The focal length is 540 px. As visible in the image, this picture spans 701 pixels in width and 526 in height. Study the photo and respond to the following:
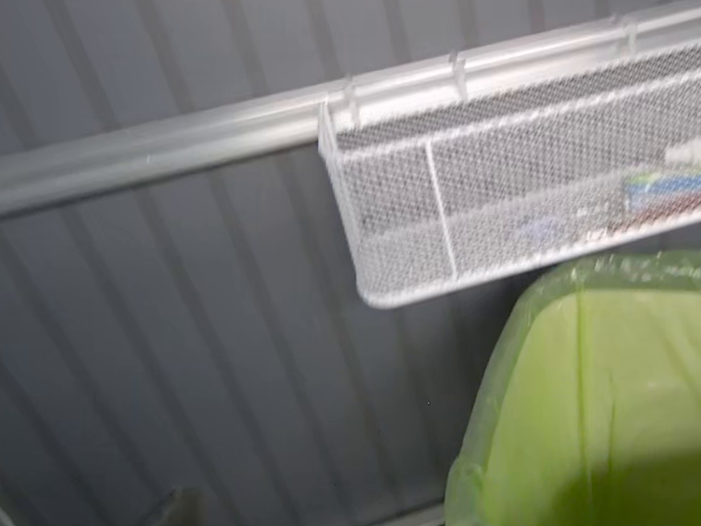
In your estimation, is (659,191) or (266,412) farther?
(266,412)

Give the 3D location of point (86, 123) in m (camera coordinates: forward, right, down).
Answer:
(0.452, -0.190, -0.100)

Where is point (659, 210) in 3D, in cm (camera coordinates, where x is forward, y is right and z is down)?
(35.7, 22.6, -3.4)

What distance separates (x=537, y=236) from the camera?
0.365m

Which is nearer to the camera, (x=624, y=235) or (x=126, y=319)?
(x=624, y=235)

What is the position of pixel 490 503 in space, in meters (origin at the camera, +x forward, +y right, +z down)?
(0.309, 0.082, 0.126)

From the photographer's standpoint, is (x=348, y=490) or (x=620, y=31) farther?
(x=348, y=490)

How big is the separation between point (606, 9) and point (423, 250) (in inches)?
9.76

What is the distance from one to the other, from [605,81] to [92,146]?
0.394 meters

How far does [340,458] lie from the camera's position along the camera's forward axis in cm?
63.1

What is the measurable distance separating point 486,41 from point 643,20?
12.9 cm

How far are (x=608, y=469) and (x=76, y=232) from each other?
0.503 meters

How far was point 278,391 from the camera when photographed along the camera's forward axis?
582 mm

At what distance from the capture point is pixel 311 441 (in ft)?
2.022

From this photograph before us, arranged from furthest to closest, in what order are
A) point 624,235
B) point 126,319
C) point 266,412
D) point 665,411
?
point 266,412
point 126,319
point 665,411
point 624,235

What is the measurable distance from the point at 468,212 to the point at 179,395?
0.358 m

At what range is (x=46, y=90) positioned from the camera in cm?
44.0

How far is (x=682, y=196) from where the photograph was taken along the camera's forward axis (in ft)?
1.184

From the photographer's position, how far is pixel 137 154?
441mm

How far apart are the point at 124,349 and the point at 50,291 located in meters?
0.075

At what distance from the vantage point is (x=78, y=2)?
409 mm

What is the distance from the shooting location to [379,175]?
336 mm

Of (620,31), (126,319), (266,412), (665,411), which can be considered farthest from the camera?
(266,412)
